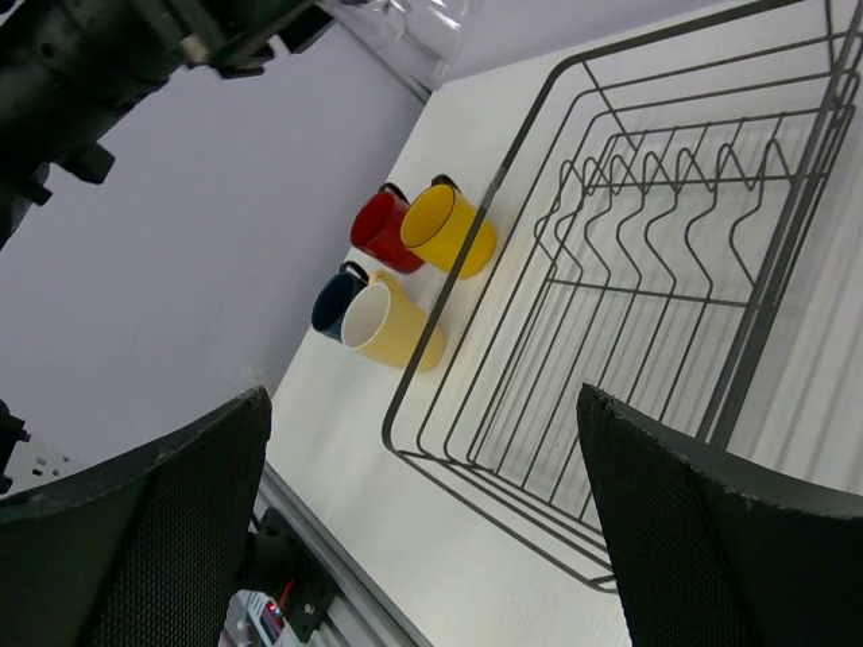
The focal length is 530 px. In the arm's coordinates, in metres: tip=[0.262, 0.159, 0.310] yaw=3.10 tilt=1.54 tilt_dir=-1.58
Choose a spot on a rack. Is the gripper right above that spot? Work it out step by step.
Rack: pixel (654, 235)
Where the gripper would land: (749, 572)
Gap right in the image: about 0.021 m, ignoring height (the point only appears left of the landing spot because of the viewpoint)
Gap up in the image: about 0.279 m
Image right, in the arm's axes = (cos(yaw), sin(yaw)) = (cos(3.10), sin(3.10)) = (-0.999, 0.042)
Image up, in the arm's axes = (-sin(yaw), cos(yaw)) = (-0.042, -0.999)
Move = gap right * image right + gap up * image up = 0.021 * (-0.999, 0.042) + 0.279 * (-0.042, -0.999) = (-0.033, -0.278) m
Target = tip + move = (0.262, 0.159) + (-0.033, -0.278) = (0.229, -0.119) m
Length of the move = sqrt((-0.033)^2 + (-0.278)^2) = 0.280 m
Lined up (within 0.02 m)? 0.280 >= 0.02, so no
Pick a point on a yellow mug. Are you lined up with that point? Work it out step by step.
Yellow mug: pixel (382, 326)
Where the gripper would land: (749, 572)
Gap right in the image: about -0.240 m
Gap up in the image: about 0.261 m
Image right, in the arm's axes = (cos(yaw), sin(yaw)) = (cos(3.10), sin(3.10)) = (-0.999, 0.042)
Image up, in the arm's axes = (-sin(yaw), cos(yaw)) = (-0.042, -0.999)
Move = gap right * image right + gap up * image up = -0.240 * (-0.999, 0.042) + 0.261 * (-0.042, -0.999) = (0.229, -0.271) m
Target = tip + move = (0.262, 0.159) + (0.229, -0.271) = (0.491, -0.112) m
Length of the move = sqrt(0.229^2 + (-0.271)^2) = 0.355 m
Lined up (within 0.02 m)? 0.355 >= 0.02, so no
